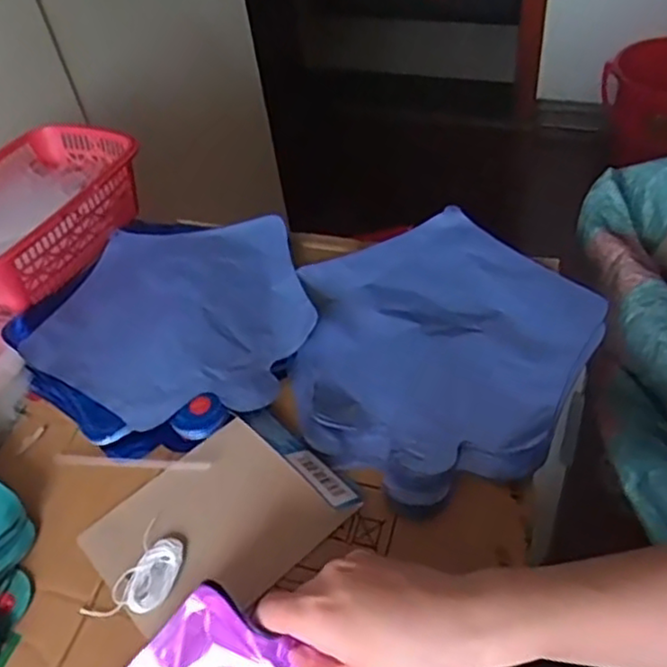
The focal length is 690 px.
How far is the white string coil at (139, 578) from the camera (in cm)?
42.0
